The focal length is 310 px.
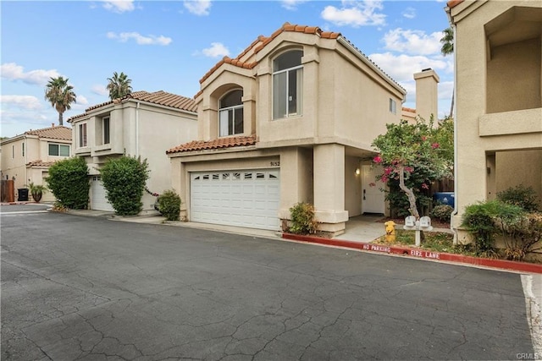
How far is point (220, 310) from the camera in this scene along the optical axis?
447 cm

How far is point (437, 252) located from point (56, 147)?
36192mm

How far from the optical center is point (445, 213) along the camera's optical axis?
40.1ft

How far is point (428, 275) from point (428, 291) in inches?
42.7

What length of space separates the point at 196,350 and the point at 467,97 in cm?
858

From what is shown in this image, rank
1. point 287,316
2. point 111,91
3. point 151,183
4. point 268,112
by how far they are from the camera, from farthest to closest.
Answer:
point 111,91 > point 151,183 > point 268,112 > point 287,316

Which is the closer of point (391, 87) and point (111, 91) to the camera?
point (391, 87)

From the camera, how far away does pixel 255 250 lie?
28.1 ft

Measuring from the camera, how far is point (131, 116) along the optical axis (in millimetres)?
17328

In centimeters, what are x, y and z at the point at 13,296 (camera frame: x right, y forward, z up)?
(-430, 513, -193)

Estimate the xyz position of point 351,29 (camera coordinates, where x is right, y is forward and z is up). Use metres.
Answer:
(3.26, 12.39, 6.10)

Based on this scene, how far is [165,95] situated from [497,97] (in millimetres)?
18588

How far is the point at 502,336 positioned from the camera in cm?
378

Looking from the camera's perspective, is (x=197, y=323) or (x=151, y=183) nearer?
(x=197, y=323)

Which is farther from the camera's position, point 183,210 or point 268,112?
point 183,210

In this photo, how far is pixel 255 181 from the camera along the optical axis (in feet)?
40.7

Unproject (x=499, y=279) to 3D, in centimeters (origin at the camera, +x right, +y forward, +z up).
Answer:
(448, 605, -195)

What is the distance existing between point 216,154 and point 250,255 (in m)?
6.31

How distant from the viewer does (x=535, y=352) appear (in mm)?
3408

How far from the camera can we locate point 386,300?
4887mm

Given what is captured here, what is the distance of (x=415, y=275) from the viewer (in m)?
6.31

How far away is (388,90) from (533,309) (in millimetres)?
11958

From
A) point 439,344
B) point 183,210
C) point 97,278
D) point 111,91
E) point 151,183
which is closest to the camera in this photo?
point 439,344
